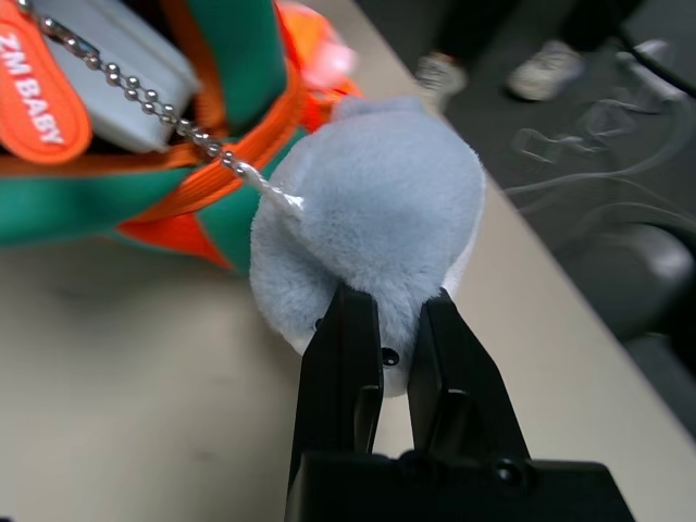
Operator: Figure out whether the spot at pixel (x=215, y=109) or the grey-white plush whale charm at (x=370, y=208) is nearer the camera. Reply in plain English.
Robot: I'd say the grey-white plush whale charm at (x=370, y=208).
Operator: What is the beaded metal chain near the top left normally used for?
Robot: Attaching a tag or charm
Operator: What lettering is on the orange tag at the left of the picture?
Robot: ZM BABY in white letters
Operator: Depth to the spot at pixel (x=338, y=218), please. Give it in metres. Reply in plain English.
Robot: Depth: 0.112m.
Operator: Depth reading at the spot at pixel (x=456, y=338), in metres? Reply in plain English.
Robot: The spot at pixel (x=456, y=338) sits about 0.098m away.
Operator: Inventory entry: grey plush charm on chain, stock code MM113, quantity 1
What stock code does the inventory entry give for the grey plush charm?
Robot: MM113
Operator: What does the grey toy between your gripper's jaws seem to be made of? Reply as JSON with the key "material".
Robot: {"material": "plush fabric"}
